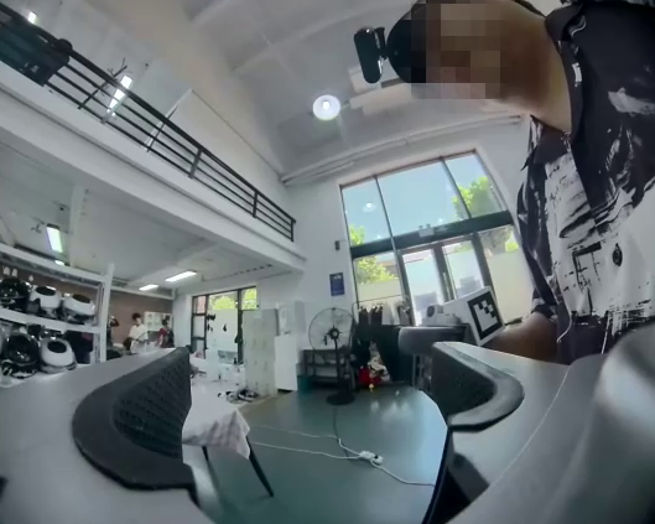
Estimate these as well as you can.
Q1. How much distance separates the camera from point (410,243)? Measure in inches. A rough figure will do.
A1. 154 inches

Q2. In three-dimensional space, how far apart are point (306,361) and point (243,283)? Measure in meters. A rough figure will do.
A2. 2.82 meters

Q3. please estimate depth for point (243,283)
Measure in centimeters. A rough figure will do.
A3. 501 centimeters

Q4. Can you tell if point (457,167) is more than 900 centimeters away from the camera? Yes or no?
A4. No

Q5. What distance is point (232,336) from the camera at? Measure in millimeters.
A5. 5082 millimeters

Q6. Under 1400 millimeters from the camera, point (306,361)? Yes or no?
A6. No

